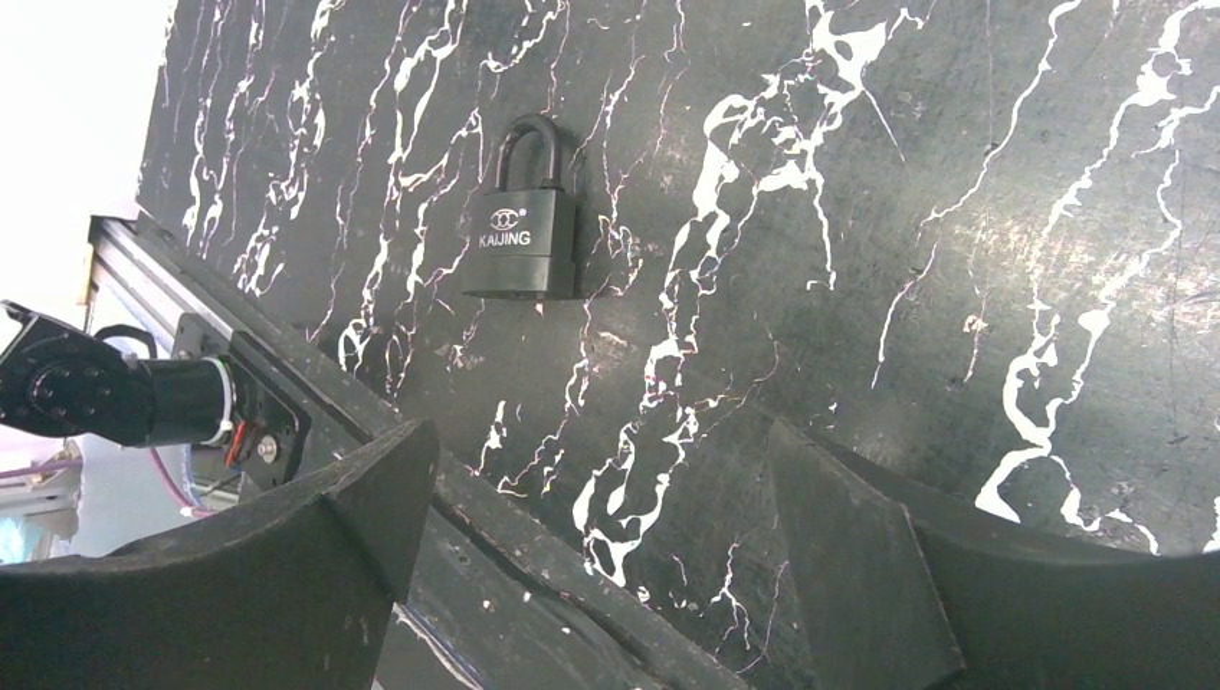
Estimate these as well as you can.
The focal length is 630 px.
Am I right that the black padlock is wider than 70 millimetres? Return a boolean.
false
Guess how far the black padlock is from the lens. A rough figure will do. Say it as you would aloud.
two hundred eighty millimetres
